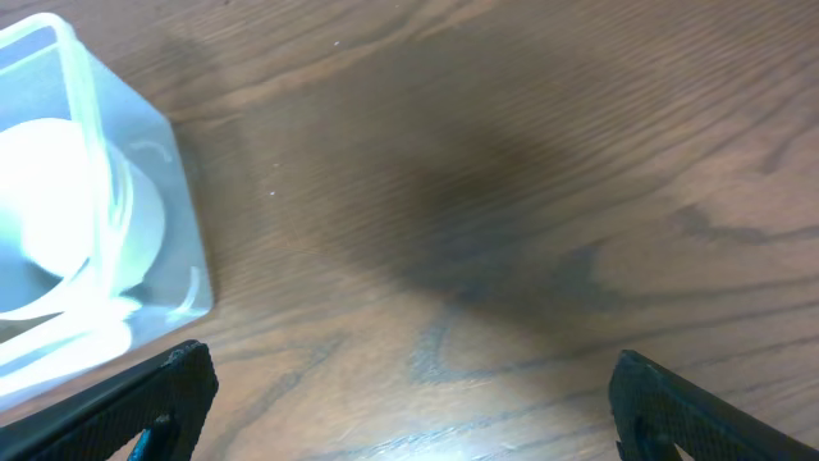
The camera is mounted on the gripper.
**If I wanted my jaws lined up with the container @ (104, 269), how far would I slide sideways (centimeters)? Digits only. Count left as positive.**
+13.1

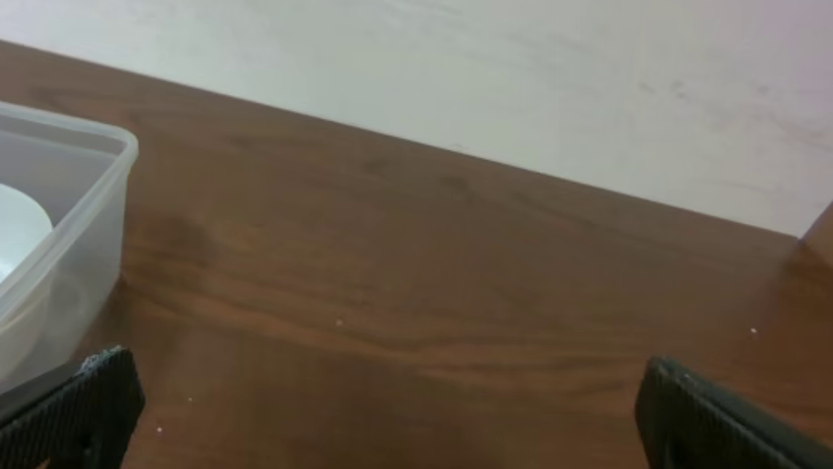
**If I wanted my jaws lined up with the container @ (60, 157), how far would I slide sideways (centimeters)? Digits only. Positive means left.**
+17.5

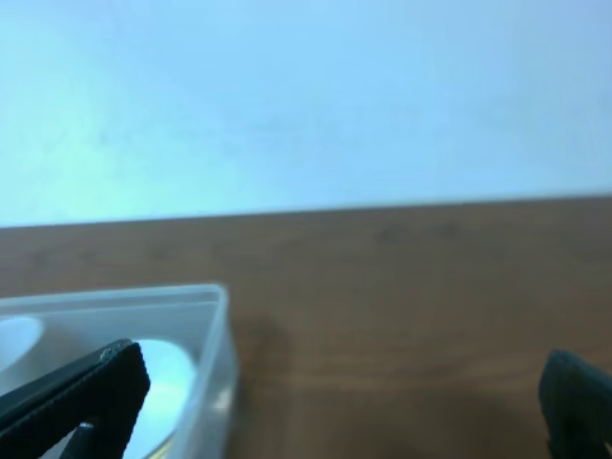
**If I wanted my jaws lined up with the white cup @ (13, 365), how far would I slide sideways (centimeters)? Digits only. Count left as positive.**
+24.3

